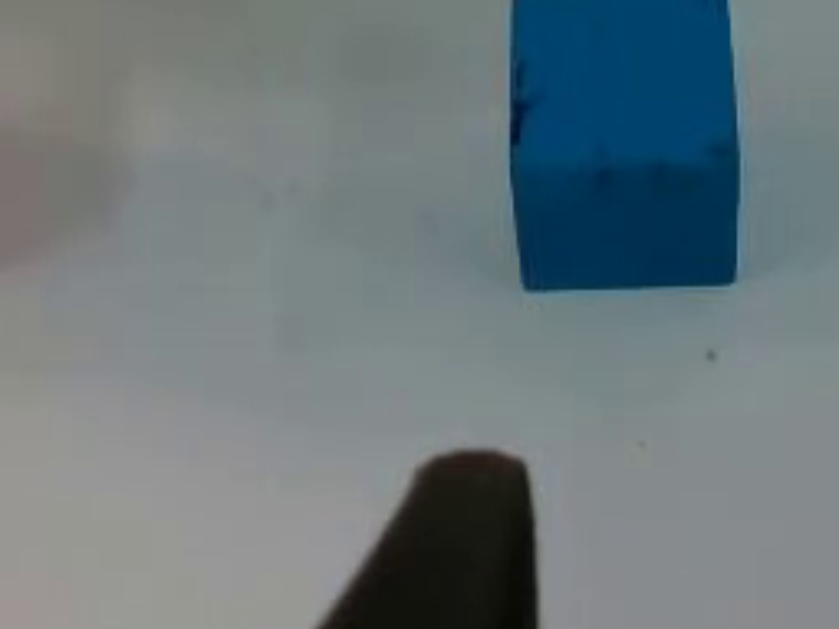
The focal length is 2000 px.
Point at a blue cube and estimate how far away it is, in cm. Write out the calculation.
Location: (620, 74)
Endpoints: (510, 141), (737, 134)
Span in the image = √((737 - 510)² + (141 - 134)²) = 227 px
Real span ≈ 4.8 cm
Depth = focal length × real span / span in the image = 2000 × 4.8 / 227 = 42.3 cm
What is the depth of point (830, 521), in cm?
42.3
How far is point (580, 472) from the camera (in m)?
0.432
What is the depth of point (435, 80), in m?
0.502
